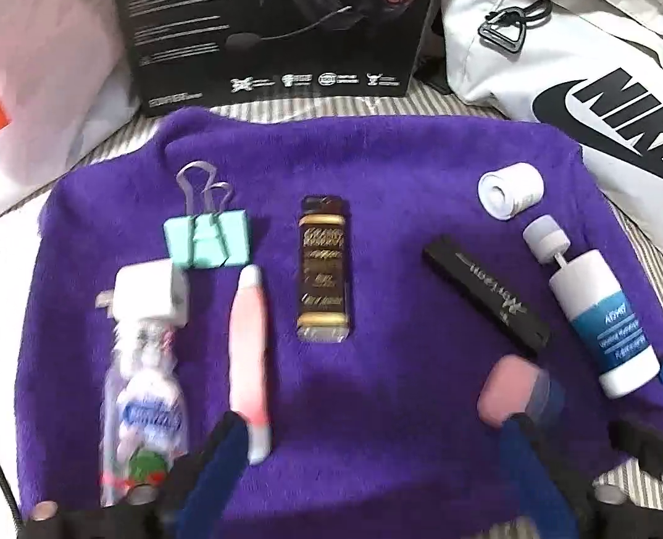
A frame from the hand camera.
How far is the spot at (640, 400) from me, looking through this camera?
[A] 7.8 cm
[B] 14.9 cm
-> B
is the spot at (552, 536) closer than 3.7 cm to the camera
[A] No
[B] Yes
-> A
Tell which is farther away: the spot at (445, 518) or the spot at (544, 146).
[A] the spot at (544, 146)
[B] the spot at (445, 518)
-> A
